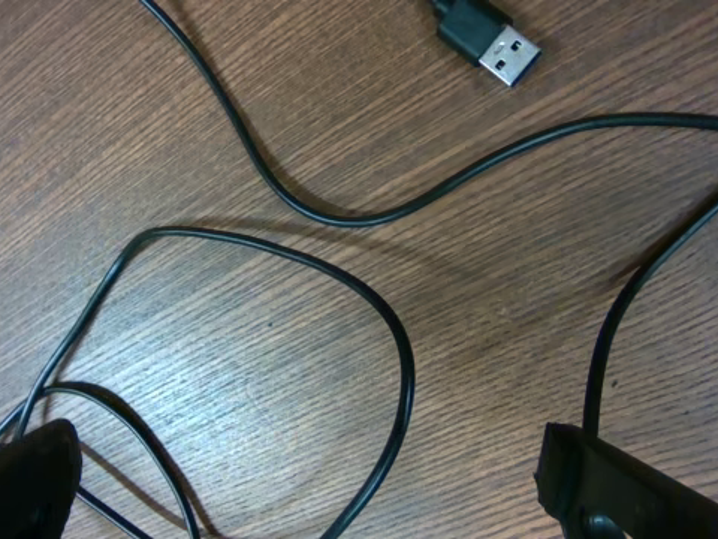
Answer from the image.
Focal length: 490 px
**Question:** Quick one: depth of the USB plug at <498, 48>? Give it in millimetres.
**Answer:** 145mm

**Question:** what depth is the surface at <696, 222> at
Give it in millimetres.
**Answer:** 139mm

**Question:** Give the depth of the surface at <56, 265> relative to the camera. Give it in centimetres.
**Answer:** 19cm

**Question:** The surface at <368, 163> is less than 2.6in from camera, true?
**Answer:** no

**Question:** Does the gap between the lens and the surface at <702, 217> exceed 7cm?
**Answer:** yes

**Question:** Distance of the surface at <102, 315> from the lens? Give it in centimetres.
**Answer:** 18cm

